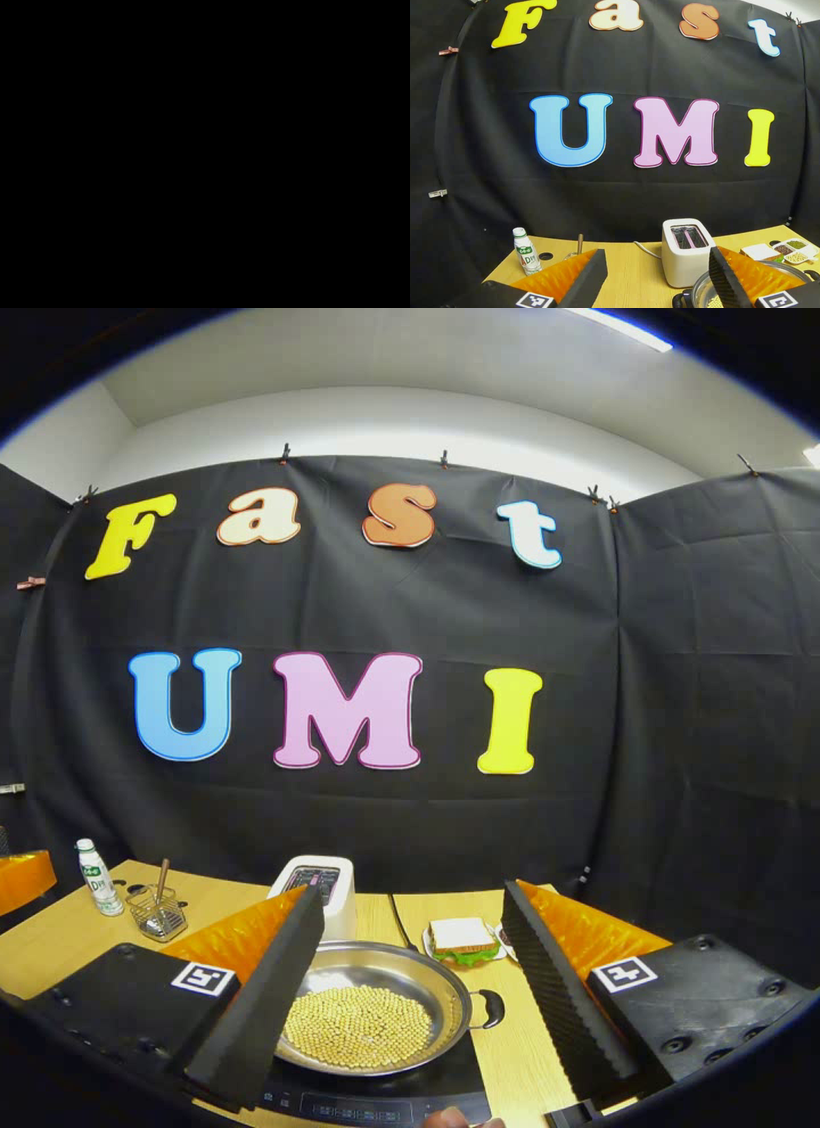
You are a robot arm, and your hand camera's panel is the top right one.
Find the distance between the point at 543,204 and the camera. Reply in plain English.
The point at 543,204 sits about 854 millimeters away.
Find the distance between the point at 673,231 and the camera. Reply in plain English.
The point at 673,231 sits about 578 millimeters away.
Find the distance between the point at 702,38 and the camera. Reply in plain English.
The point at 702,38 sits about 764 millimeters away.
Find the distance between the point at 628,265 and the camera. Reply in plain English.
The point at 628,265 sits about 631 millimeters away.
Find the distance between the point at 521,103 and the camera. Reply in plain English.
The point at 521,103 sits about 816 millimeters away.
